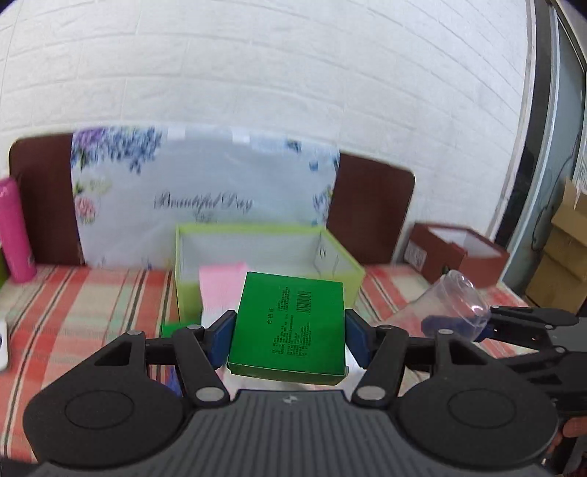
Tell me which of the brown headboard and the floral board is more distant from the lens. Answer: the brown headboard
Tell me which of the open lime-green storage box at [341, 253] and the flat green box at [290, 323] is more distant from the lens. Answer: the open lime-green storage box
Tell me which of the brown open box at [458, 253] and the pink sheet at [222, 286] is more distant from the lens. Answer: the brown open box
